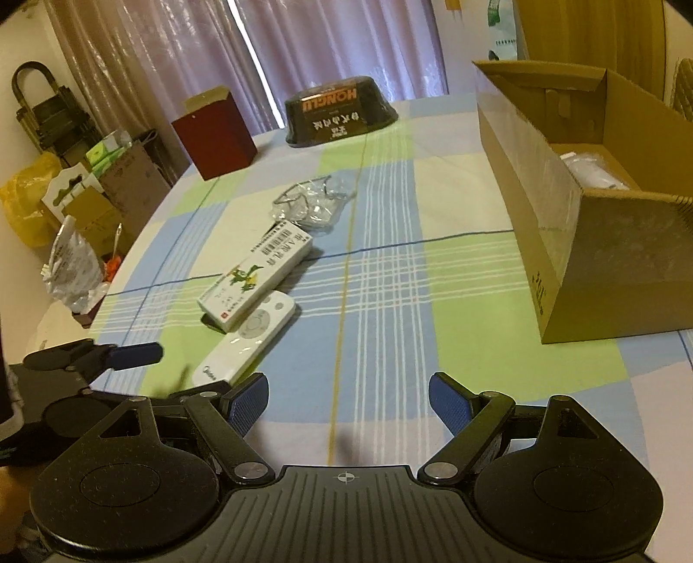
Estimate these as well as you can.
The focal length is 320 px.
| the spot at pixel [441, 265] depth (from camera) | 28 cm. |
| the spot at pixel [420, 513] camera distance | 4 cm. |
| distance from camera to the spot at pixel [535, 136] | 16 cm. |
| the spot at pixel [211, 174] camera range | 56 cm. |
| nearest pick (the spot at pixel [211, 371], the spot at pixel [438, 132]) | The spot at pixel [211, 371]. |
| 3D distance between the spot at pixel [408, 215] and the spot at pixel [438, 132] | 22 cm. |
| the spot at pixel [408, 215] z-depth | 33 cm. |
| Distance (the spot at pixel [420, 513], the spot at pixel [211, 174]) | 64 cm. |
